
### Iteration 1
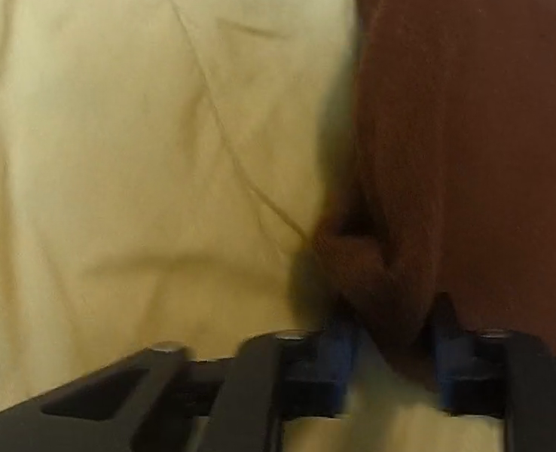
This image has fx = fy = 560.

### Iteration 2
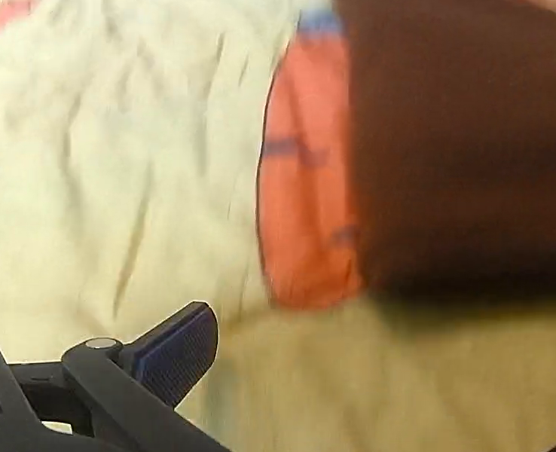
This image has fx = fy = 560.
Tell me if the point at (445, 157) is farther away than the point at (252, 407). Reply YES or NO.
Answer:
YES
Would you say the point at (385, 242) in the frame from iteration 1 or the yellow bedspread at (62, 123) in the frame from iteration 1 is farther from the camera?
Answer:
the point at (385, 242) in the frame from iteration 1
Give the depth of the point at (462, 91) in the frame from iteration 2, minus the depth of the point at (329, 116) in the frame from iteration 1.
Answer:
2.9 centimetres
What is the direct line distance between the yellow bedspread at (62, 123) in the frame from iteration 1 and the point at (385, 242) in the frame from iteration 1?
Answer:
8.7 centimetres
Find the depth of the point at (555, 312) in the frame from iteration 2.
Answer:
17.3 centimetres
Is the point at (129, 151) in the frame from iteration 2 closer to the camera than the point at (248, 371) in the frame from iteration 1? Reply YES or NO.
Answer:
NO
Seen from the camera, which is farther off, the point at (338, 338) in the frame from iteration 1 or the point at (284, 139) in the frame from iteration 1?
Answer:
the point at (284, 139) in the frame from iteration 1
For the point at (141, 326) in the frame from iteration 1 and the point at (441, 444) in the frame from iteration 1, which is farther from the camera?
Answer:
the point at (441, 444) in the frame from iteration 1
